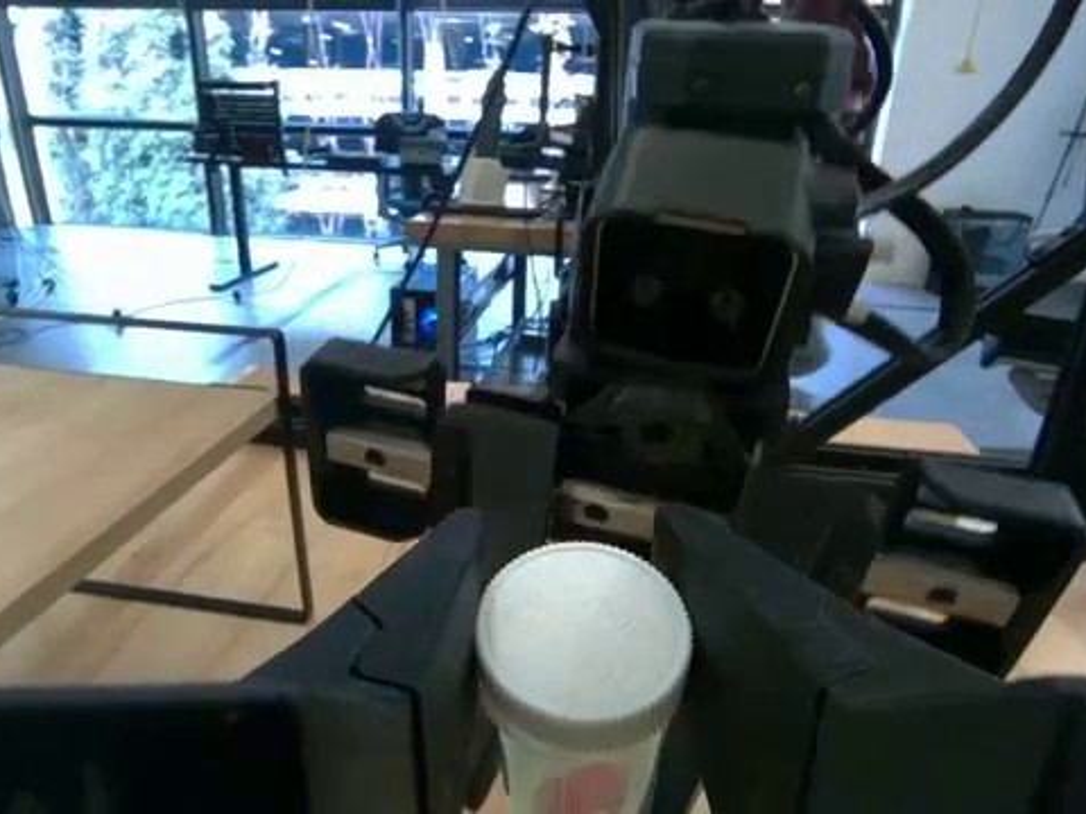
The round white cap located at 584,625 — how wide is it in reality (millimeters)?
25 millimeters.
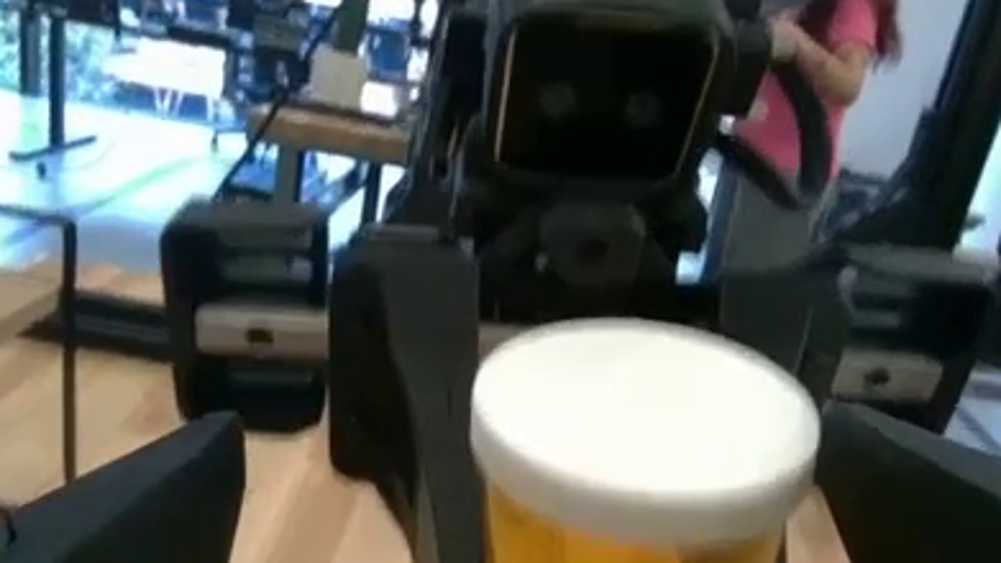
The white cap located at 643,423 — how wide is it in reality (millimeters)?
42 millimeters.
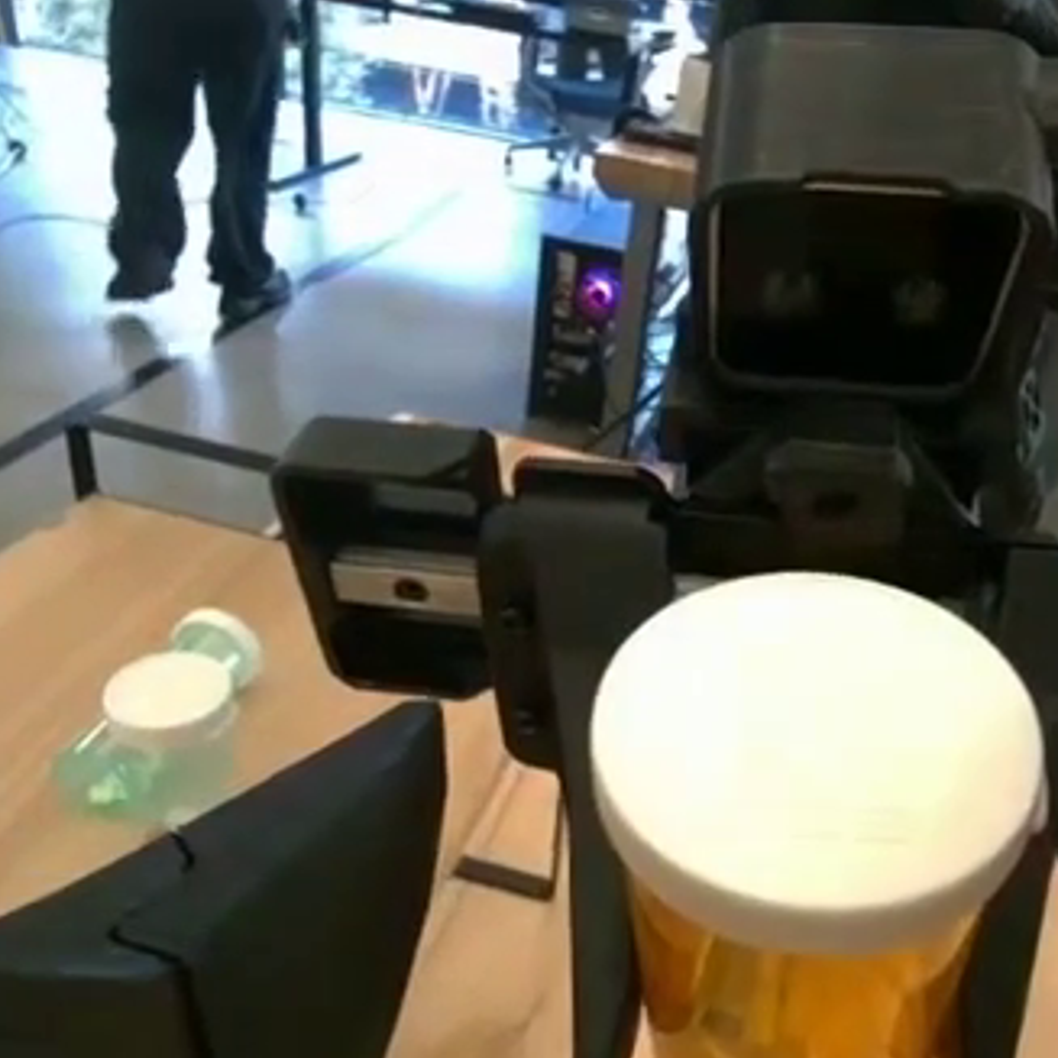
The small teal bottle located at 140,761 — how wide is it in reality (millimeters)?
30 millimeters.
